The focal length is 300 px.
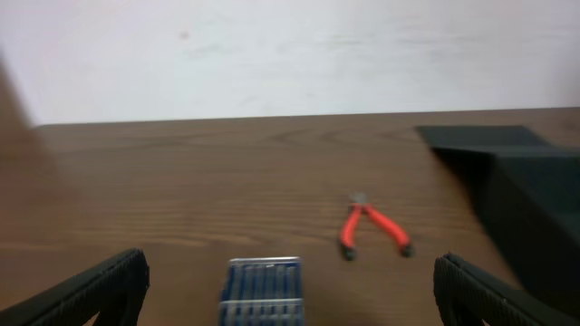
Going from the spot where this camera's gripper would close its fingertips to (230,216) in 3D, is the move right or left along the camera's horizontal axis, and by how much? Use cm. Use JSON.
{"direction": "left", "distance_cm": 7.5}

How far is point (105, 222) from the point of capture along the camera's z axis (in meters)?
0.36

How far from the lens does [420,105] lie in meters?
0.60

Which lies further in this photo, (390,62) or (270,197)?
(390,62)

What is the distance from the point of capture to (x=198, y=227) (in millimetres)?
348

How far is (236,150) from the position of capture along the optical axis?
50.6cm

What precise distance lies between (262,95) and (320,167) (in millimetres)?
234

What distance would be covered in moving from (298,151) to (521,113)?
461mm

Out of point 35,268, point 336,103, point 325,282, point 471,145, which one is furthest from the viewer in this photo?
point 336,103

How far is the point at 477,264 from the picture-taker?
28.6 centimetres

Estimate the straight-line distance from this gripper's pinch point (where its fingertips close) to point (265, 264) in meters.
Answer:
0.21

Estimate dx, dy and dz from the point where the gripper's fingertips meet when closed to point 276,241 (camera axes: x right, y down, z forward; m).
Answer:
(-0.016, 0.052, 0.229)

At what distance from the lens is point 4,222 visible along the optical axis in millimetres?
371

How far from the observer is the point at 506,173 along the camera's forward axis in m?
0.28

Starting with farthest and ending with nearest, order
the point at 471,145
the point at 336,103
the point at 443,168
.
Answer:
1. the point at 336,103
2. the point at 471,145
3. the point at 443,168

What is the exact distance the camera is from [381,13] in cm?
51.5

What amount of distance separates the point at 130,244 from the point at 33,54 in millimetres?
504

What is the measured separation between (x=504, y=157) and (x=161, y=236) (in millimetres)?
384

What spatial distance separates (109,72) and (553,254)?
716 millimetres

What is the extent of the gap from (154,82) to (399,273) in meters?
0.56

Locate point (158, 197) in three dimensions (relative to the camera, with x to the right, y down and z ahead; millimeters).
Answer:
(-184, 47, 402)

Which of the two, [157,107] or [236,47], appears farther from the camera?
[157,107]

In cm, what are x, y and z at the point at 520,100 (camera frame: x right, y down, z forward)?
(46.2, -12.7, 59.0)

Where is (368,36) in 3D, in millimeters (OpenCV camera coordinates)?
(139, -232, 535)

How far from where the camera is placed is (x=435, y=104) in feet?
1.97

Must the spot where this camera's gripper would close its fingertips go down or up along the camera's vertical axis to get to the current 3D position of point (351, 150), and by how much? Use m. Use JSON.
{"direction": "up", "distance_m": 0.055}

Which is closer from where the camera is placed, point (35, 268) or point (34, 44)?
point (35, 268)
